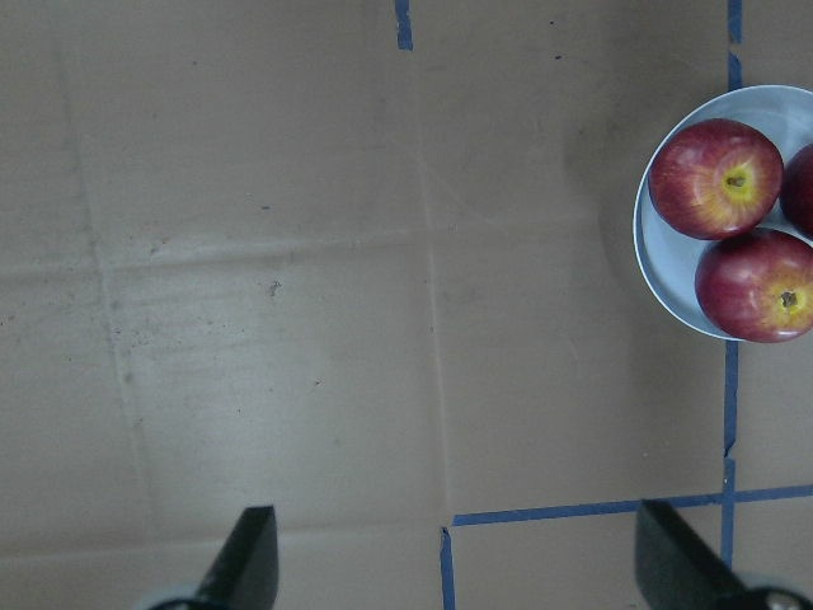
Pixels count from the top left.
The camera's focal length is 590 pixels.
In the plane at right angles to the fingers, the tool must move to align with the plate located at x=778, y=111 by 253 millimetres right and 167 millimetres up.
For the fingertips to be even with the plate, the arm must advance 285 millimetres.
